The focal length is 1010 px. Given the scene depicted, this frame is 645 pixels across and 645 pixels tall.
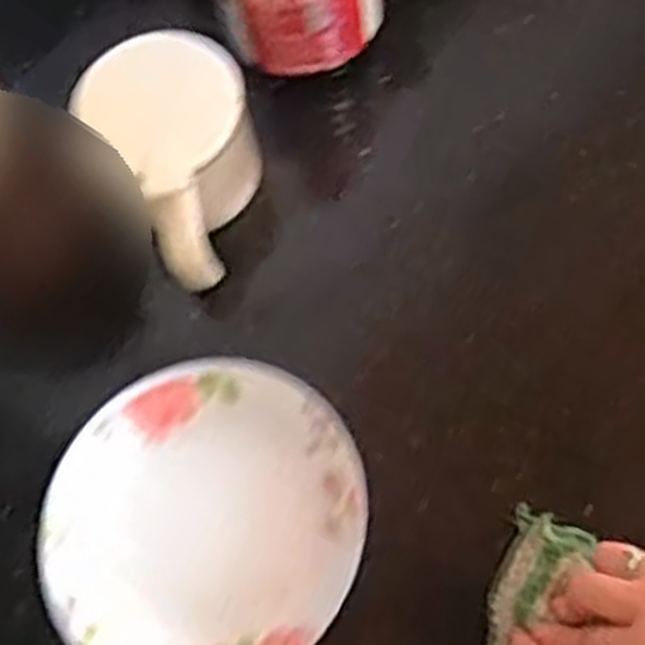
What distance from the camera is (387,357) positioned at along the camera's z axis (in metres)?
0.694

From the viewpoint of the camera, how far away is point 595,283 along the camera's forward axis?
26.79 inches

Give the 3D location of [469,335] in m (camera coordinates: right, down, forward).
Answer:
(0.099, 0.008, 0.686)

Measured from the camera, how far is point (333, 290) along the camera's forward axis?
27.78 inches

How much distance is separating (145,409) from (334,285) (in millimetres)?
157

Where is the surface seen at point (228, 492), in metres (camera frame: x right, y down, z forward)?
(-0.054, 0.098, 0.628)

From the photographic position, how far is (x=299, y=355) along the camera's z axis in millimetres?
700

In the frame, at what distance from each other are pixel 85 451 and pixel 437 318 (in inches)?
9.39

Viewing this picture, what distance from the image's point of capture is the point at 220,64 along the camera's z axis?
0.603 metres

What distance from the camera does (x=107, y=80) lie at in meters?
0.591

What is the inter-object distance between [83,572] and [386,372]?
0.222m

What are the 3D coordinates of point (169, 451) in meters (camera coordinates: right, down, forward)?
(-0.090, 0.074, 0.630)

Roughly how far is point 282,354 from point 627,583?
270mm

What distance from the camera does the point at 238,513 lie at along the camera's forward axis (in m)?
0.624

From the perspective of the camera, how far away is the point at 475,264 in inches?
27.00

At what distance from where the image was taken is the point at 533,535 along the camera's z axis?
595mm
